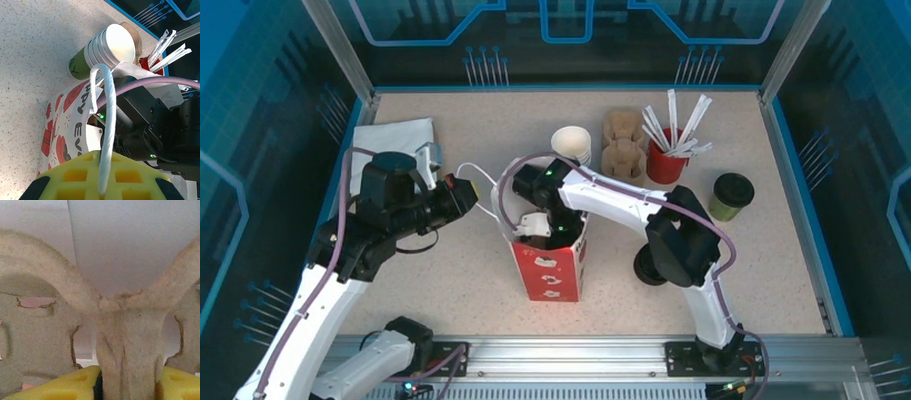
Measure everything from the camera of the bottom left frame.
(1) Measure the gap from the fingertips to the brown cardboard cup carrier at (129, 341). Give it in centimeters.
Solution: 3.9cm
